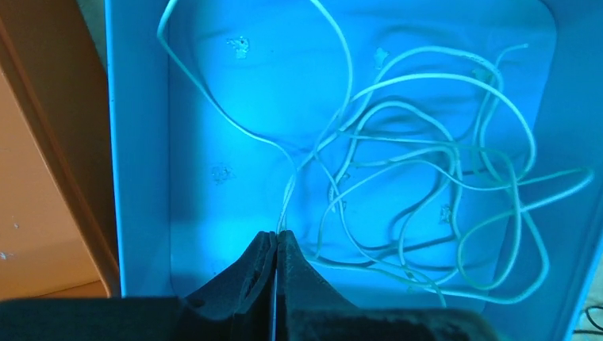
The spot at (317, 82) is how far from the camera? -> 16.8 centimetres.
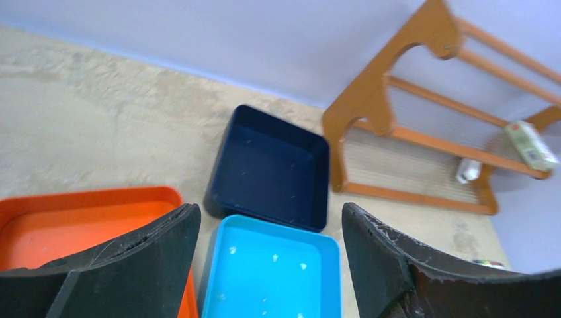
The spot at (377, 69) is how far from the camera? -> 48.5 centimetres.
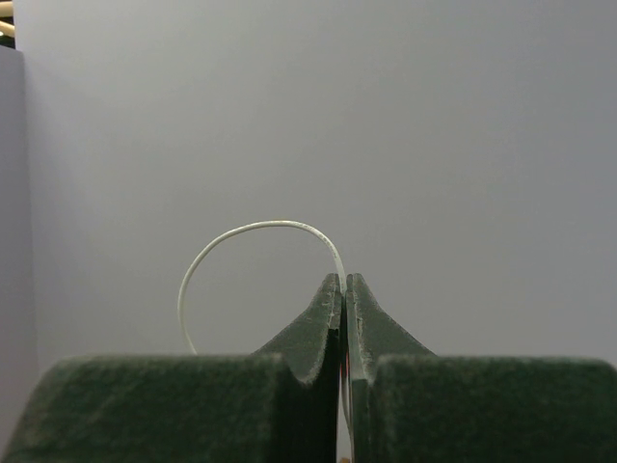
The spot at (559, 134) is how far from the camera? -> 50.5 centimetres.
